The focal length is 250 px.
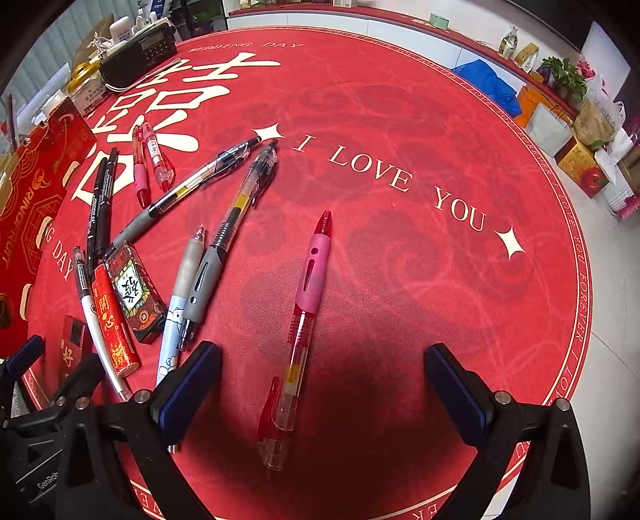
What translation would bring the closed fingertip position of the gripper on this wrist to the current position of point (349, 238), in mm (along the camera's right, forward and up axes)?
(14, 3, 55)

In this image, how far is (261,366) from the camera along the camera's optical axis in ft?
0.362

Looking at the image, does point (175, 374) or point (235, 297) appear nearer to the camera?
point (175, 374)

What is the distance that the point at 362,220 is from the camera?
0.137 meters

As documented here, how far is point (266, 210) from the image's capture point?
0.138 meters

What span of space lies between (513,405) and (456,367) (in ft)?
0.103

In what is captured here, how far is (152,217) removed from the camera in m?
0.131

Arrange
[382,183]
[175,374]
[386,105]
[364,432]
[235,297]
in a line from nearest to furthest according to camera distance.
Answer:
[175,374]
[364,432]
[235,297]
[382,183]
[386,105]

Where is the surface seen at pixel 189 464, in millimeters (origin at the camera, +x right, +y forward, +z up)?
(-73, 89, -104)

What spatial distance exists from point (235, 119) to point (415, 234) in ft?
0.565

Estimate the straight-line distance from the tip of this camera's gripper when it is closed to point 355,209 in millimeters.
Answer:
77

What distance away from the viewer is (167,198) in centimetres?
13.3

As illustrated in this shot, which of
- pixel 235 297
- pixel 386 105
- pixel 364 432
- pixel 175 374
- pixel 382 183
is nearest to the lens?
pixel 175 374

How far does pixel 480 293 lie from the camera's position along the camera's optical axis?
123 millimetres

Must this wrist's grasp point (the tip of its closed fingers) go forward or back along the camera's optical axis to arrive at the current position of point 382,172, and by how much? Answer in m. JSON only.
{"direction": "forward", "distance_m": 0.020}

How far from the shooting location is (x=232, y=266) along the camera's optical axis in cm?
12.7

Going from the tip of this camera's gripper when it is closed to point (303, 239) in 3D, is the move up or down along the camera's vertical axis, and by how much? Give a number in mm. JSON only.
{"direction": "up", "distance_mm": 55}

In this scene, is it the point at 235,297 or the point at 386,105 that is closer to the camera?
the point at 235,297

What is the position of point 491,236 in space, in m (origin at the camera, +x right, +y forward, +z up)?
(0.113, 0.136, 0.025)

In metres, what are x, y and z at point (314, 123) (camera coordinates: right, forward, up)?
(-0.006, 0.166, 0.116)

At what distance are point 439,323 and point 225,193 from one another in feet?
0.486

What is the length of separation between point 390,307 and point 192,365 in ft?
0.315

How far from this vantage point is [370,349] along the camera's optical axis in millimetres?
114

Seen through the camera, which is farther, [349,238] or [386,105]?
[386,105]

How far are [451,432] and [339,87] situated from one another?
285mm

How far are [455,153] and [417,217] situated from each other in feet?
0.275

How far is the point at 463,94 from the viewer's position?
203 millimetres
